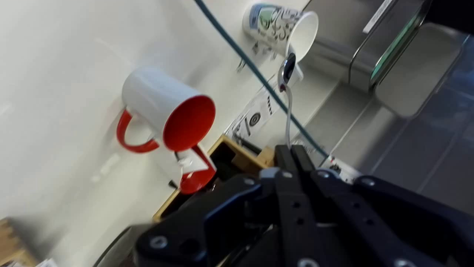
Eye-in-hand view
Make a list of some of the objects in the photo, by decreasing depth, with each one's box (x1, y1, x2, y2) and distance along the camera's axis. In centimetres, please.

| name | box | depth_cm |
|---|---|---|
| wooden box | [153, 135, 274, 222] | 69.3 |
| stainless steel appliance | [306, 0, 467, 117] | 56.4 |
| white and red mug | [116, 67, 216, 153] | 40.7 |

